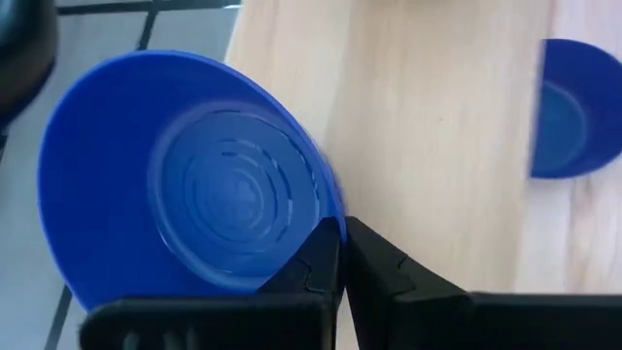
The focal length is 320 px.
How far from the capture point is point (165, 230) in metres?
0.155

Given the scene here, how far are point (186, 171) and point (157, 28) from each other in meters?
1.583

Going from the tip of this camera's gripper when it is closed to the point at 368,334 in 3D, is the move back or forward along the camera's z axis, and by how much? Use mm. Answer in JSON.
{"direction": "back", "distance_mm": 34}

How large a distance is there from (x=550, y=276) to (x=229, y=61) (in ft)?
1.033

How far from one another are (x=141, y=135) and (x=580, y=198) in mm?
333

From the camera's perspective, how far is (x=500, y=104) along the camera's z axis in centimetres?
16.6

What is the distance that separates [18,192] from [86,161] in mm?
1789

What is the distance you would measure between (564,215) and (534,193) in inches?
1.10

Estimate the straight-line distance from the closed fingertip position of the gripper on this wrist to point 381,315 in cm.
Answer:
4.5

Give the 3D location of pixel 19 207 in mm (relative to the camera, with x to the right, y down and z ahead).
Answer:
(-1312, 131, 1392)

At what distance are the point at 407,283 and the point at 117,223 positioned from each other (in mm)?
135

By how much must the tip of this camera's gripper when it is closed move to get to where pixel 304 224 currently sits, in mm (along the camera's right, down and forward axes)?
(-14, 1, 29)

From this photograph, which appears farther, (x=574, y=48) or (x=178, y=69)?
(x=574, y=48)

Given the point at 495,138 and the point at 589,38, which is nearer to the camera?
the point at 495,138

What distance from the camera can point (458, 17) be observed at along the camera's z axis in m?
0.182

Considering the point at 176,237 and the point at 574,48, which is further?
the point at 574,48

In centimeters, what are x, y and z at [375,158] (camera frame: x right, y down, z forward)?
(3.6, -1.1, 18.4)

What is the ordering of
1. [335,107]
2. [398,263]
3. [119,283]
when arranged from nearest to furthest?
[398,263] < [119,283] < [335,107]

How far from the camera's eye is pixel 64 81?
1.494 meters

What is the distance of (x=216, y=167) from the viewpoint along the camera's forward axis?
14.5 centimetres

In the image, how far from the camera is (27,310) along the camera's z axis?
1249mm

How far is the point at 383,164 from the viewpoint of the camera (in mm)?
182

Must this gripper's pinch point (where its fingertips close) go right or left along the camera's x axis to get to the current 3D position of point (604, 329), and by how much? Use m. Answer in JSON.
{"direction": "right", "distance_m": 0.024}

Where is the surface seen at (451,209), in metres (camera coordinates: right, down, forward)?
(0.073, 0.016, 0.165)

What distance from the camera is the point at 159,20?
143.2cm

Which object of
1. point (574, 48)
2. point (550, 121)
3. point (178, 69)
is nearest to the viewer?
point (178, 69)

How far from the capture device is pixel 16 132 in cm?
152.1
